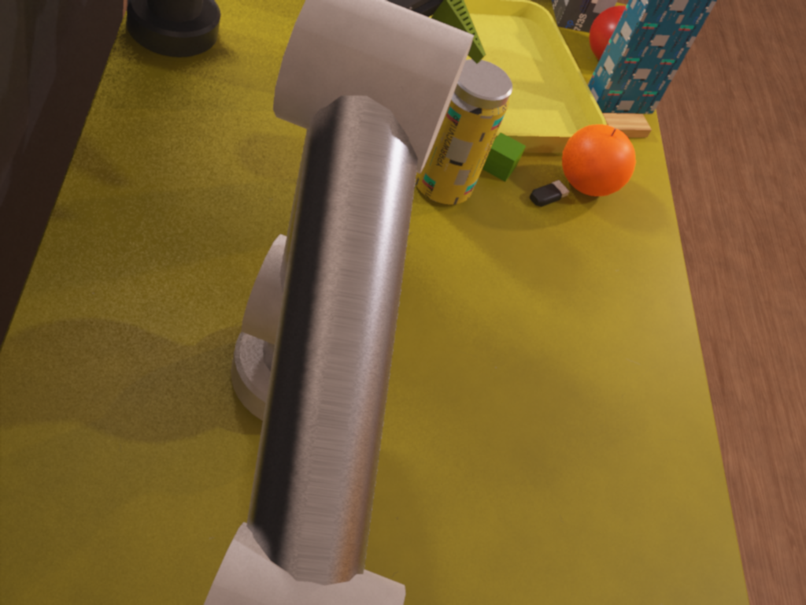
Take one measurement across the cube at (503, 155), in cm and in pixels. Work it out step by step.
Real span ≈ 4.6 cm
Opposite edges: (493, 175), (512, 139)
Span in the image = √((512 - 493)² + (175 - 139)²) = 41 px
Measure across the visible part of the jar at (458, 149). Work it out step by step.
Real span ≈ 15.8 cm
Opposite edges: (436, 201), (495, 64)
Span in the image = √((495 - 436)² + (201 - 64)²) = 149 px
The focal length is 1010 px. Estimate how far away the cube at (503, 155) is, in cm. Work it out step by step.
Depth = focal length × real span / span in the image = 1010 × 4.6 / 41 = 113.3 cm
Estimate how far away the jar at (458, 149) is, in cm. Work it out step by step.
Depth = focal length × real span / span in the image = 1010 × 15.8 / 149 = 107.1 cm
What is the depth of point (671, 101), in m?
2.61
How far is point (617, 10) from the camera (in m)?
1.30
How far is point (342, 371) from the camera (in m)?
0.54
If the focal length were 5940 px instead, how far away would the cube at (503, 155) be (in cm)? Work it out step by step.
Depth = focal length × real span / span in the image = 5940 × 4.6 / 41 = 666.4 cm
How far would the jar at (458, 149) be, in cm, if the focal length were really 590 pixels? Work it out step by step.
Depth = focal length × real span / span in the image = 590 × 15.8 / 149 = 62.6 cm
